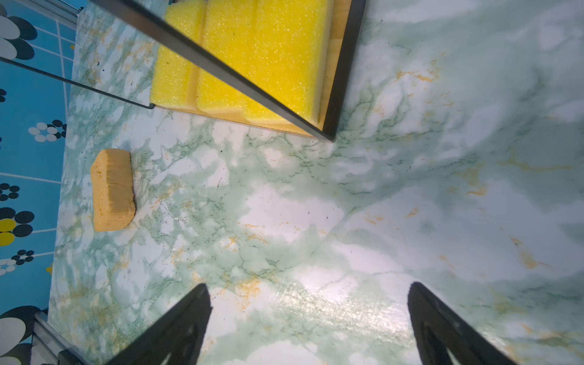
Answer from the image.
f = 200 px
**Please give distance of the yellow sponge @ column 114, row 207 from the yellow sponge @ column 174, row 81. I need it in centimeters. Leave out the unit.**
20.2

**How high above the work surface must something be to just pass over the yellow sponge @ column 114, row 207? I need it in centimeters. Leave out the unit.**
3.2

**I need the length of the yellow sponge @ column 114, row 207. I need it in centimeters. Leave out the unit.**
11.8

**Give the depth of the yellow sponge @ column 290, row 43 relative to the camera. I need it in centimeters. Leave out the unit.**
16.3

